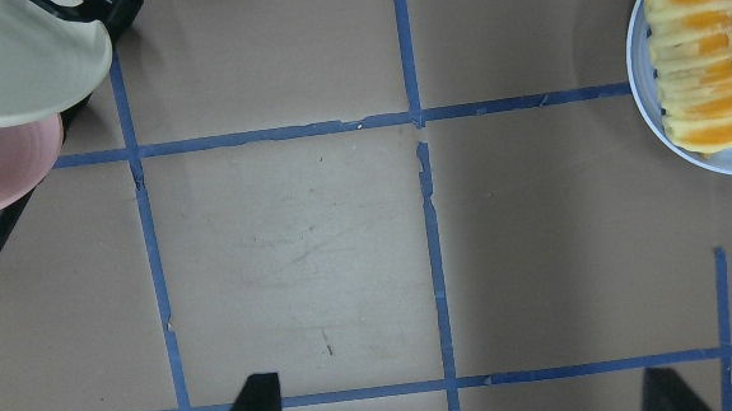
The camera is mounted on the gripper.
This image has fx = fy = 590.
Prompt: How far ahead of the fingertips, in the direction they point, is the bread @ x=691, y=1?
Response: 11.0 in

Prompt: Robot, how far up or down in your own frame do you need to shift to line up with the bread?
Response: up: 5.9 in

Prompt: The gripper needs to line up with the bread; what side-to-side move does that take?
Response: right: 7.3 in

